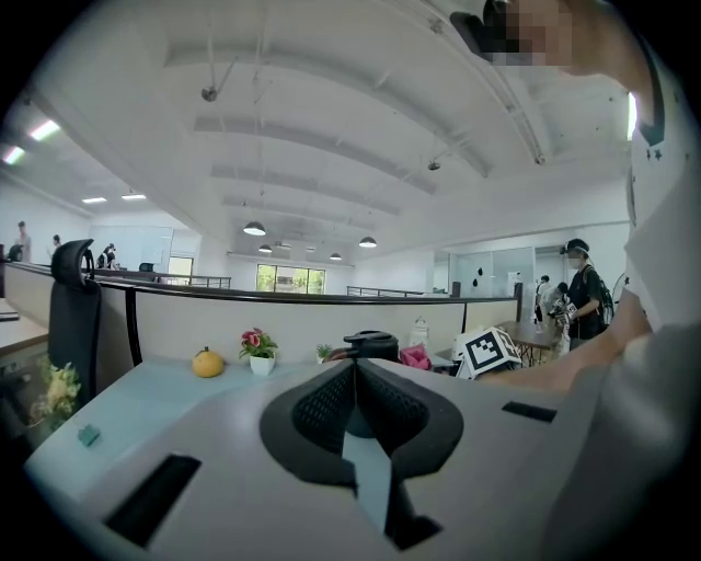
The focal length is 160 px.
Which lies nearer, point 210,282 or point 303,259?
point 210,282

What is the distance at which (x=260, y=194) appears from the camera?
3912 millimetres

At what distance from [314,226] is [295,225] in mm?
710

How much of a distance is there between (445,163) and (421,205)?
5.596 feet

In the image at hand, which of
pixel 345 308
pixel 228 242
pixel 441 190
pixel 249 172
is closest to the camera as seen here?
pixel 345 308

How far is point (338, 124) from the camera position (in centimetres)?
220.6

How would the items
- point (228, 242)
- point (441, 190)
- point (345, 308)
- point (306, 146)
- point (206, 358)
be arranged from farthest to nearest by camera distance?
point (228, 242) → point (441, 190) → point (306, 146) → point (345, 308) → point (206, 358)

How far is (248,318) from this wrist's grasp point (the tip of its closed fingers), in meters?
0.537

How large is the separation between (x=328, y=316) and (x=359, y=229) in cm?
564.0

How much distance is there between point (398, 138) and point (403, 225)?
2877mm

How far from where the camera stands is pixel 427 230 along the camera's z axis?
13.964 feet

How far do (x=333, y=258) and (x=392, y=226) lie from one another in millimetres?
2356

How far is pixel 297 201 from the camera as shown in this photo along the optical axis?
4402 mm

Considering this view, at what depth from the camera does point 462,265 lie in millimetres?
4794

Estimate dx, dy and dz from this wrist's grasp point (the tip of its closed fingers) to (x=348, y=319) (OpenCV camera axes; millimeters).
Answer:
(-15, 115, 551)

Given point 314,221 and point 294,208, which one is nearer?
point 294,208

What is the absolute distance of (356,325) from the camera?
67.5 centimetres

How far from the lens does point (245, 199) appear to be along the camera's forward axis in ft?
13.415

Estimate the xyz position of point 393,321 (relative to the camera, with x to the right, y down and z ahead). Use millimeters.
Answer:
(206, 209, 763)

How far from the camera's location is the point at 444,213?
379.8 centimetres

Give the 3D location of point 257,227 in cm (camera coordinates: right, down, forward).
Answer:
(-211.5, -116.1, 339.8)

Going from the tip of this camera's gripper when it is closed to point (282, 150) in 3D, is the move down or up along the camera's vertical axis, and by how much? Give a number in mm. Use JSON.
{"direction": "up", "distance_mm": 2664}

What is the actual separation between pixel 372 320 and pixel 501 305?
1794 millimetres

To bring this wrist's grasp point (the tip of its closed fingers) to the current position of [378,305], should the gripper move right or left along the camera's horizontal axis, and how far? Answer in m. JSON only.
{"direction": "right", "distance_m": 0.116}

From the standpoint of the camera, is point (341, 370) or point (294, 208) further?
point (294, 208)

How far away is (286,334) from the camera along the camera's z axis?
0.552m

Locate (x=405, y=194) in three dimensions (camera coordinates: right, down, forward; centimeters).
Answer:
(149.5, -227.5, 408.4)
